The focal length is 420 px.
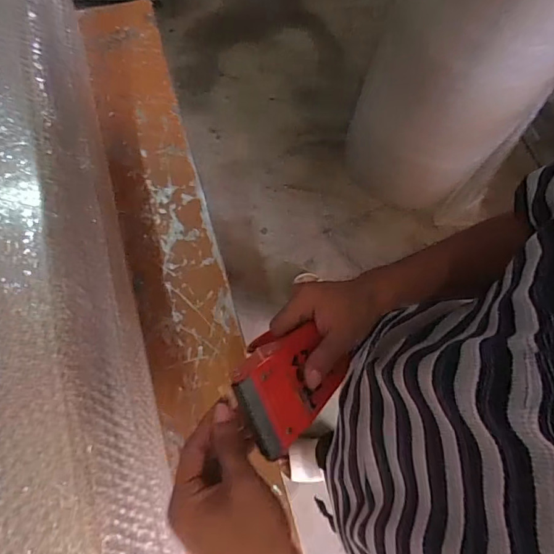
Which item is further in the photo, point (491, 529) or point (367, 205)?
point (367, 205)

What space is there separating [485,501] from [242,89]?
1719 mm

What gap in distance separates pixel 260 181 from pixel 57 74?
1.205 meters

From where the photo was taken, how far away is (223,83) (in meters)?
1.837

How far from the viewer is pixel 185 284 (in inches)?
28.11

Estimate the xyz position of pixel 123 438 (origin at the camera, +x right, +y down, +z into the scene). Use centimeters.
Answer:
(-14.5, 14.6, 42.2)

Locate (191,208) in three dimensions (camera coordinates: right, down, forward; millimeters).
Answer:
(-156, -132, 753)

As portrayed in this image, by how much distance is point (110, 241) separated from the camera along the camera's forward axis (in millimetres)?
533

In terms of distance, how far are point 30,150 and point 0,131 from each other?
0.044 metres

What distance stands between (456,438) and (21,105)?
55.3 centimetres

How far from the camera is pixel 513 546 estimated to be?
26.6 cm

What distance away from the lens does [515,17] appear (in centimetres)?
80.0

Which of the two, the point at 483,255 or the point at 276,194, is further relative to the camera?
the point at 276,194

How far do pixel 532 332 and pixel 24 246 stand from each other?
1.440 ft

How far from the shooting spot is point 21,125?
1.495 ft

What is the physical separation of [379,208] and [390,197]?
115 millimetres

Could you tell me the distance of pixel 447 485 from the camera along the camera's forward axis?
1.105 feet

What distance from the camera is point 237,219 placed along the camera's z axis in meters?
1.618

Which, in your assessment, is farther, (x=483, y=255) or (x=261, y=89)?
(x=261, y=89)

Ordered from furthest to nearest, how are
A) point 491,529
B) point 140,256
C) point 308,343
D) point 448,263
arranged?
point 140,256 → point 448,263 → point 308,343 → point 491,529

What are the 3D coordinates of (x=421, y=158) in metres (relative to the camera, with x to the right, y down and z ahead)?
(0.459, -0.385, 1.288)

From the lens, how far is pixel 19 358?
1.288ft

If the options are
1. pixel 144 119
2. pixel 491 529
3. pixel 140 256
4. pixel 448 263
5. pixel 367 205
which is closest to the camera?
pixel 491 529
